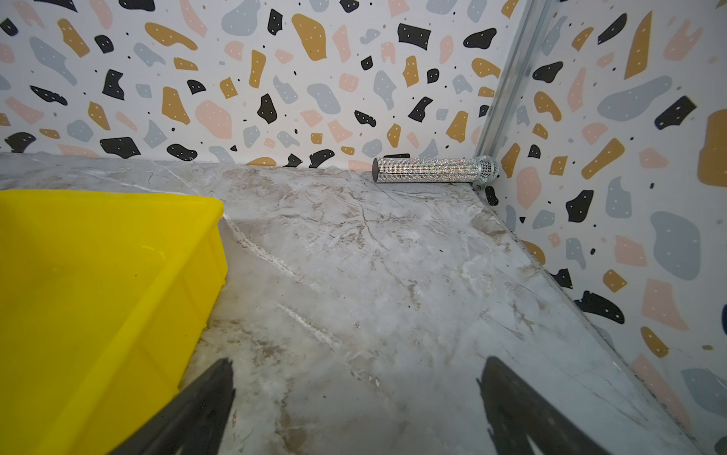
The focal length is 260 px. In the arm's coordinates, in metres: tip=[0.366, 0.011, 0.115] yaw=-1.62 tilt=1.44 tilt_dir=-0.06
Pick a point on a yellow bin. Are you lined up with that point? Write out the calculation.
Yellow bin: at (114, 264)
Going straight down, the gripper lands: below the picture
Error right in the picture ≈ -0.225 m
Error up in the picture ≈ 0.130 m
Picture right, in the arm's axes = (cos(yaw), sin(yaw)) = (cos(-1.62), sin(-1.62)) = (-0.049, -0.999)
Picture up, in the arm's axes = (-sin(yaw), cos(yaw)) = (0.999, -0.049)
Move = error right * picture right + error up * picture up = -0.225 * (-0.049, -0.999) + 0.130 * (0.999, -0.049) = (0.141, 0.218) m
Goal = tip + move = (0.366, 0.011) + (0.141, 0.218) = (0.507, 0.229) m
Distance to move = sqrt(0.141^2 + 0.218^2) = 0.260 m
Lined up (within 0.02 m)? 0.260 >= 0.02, so no
